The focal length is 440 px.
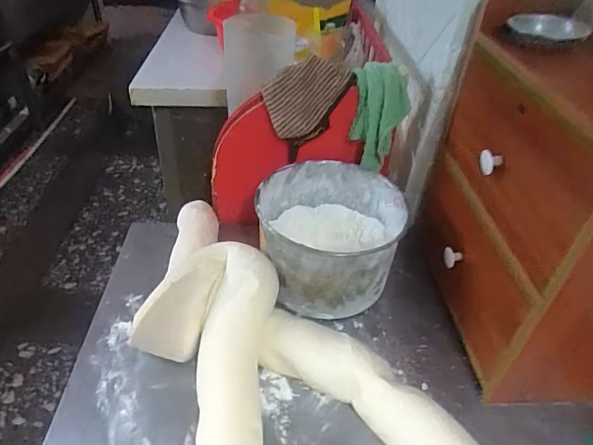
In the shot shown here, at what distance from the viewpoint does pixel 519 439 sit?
527 mm

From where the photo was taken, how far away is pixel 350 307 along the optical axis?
627mm

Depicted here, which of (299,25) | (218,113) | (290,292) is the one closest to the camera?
(290,292)

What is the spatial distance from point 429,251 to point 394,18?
0.497m

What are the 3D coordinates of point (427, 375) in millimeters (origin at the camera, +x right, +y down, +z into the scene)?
(171, 201, 585)

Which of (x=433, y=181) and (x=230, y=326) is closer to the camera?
(x=230, y=326)

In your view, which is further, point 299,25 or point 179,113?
point 179,113

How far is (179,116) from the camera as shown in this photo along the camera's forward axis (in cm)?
127.9

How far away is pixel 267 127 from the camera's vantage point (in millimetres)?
663

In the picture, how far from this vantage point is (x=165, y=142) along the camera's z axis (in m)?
1.413

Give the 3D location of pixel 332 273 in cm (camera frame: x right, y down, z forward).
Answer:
(4.6, 6.7, 57.0)

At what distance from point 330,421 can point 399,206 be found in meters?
0.319

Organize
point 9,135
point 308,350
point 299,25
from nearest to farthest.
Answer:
point 308,350 → point 299,25 → point 9,135

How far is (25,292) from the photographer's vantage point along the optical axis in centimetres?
168.7

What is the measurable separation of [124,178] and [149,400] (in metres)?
1.957

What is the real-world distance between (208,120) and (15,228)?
1.377 meters

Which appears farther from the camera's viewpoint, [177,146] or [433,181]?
[177,146]

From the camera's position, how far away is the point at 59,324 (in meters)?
1.675

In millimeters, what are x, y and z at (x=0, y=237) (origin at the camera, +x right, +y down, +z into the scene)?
(-1389, 68, 1973)

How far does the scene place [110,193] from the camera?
2208mm

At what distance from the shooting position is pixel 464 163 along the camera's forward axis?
0.673 meters

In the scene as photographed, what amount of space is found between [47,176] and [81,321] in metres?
1.009

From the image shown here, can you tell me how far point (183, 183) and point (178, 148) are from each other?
0.172m
